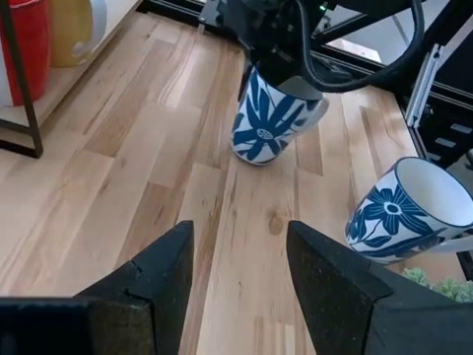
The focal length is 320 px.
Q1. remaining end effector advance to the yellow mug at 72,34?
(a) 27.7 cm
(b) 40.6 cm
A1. a

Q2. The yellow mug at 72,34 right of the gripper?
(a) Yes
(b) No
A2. b

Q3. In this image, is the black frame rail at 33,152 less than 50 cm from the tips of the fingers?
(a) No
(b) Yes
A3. b

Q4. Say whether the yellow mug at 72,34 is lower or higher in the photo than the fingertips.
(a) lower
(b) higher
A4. b

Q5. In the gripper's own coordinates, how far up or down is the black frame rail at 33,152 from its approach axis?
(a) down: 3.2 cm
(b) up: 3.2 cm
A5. a

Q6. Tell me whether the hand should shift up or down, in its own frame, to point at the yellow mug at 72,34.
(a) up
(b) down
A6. a

